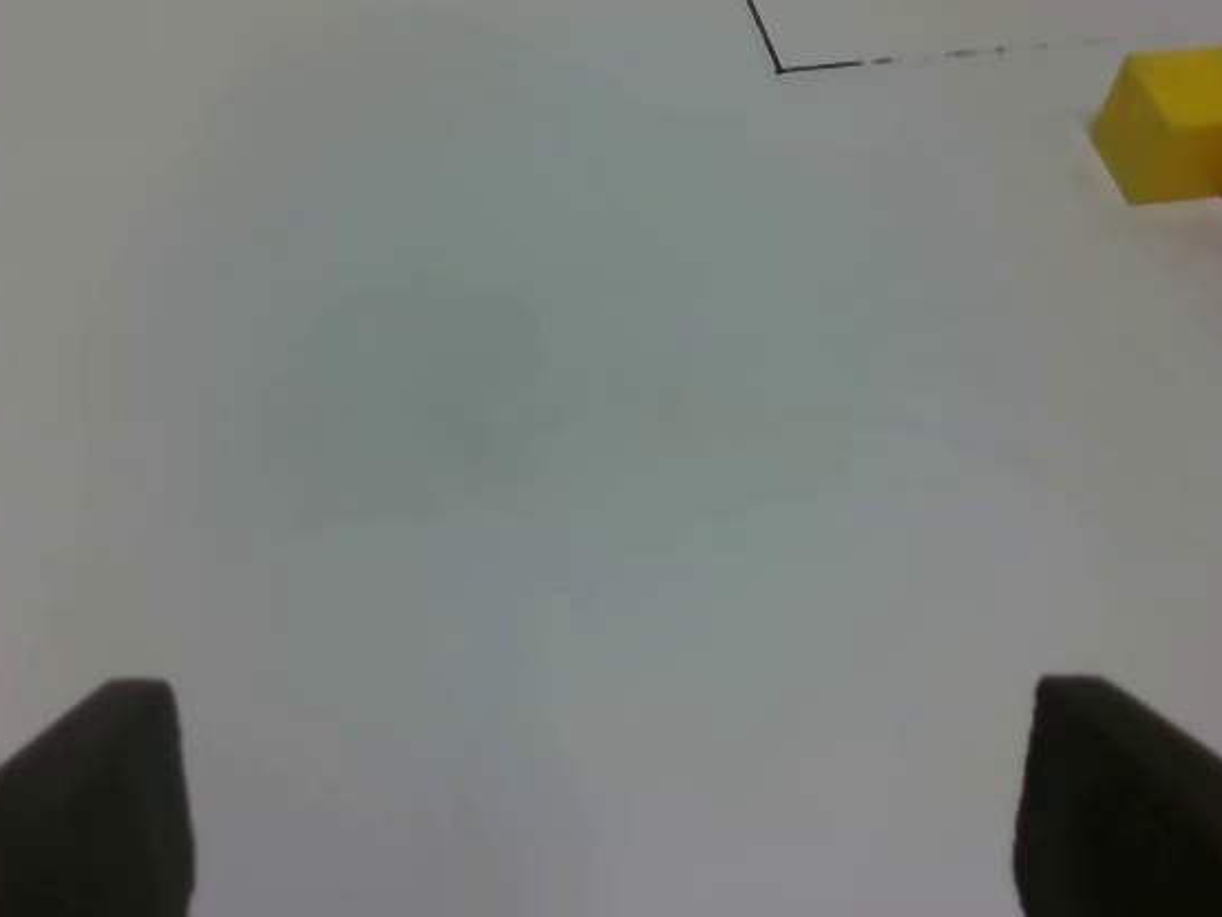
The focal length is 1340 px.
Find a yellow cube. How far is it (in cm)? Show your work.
Pixel: (1183, 122)
Edges: (1183, 49), (1183, 199)
Size in the image = 199 - 49 = 150 px
Actual size ≈ 5.5 cm
Distance = focal length * actual size / size in the image = 1340 * 5.5 / 150 = 49.1 cm
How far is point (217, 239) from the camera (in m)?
0.48
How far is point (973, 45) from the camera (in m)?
0.56
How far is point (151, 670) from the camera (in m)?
0.38
